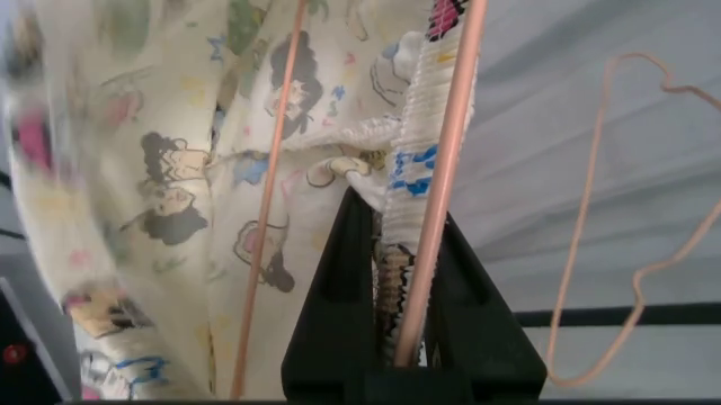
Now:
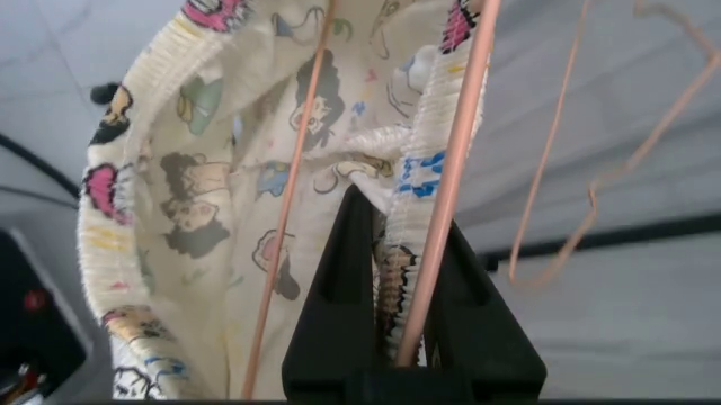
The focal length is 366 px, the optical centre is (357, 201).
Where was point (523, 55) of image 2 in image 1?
[528, 99]
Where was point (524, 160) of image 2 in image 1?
[528, 202]
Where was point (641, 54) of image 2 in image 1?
[647, 105]
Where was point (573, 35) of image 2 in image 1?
[579, 83]
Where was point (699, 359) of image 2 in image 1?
out of view
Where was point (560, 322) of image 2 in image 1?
[564, 368]
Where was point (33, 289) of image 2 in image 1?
[14, 343]
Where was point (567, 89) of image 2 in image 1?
[572, 135]
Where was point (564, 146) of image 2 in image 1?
[569, 191]
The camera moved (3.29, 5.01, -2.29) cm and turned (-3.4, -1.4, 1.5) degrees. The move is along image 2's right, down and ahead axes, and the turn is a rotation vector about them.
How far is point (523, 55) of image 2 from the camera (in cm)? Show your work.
In image 1: (528, 99)
Lens distortion: small
Corrected for the turn = (528, 99) rotated by (3.4, 1.4, -1.5) degrees = (539, 69)
Shift in x = 539 - 523 = 16 px
Pixels from centre = 539 - 357 = 182 px
Depth = (focal length * move right - pixels from centre * move ahead) / shift = (366 * 3.29 - 182 * (-2.29)) / 16 = (1204.14 - (-416.78)) / 16 = 1620.92 / 16 = 101.3 cm
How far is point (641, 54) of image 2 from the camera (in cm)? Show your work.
In image 1: (647, 105)
Lens distortion: small
Corrected for the turn = (647, 105) rotated by (3.4, 1.4, -1.5) degrees = (664, 71)
Shift in x = 664 - 641 = 23 px
Pixels from centre = 664 - 357 = 307 px
Depth = (focal length * move right - pixels from centre * move ahead) / shift = (366 * 3.29 - 307 * (-2.29)) / 23 = (1204.14 - (-703.03)) / 23 = 1907.17 / 23 = 82.9 cm
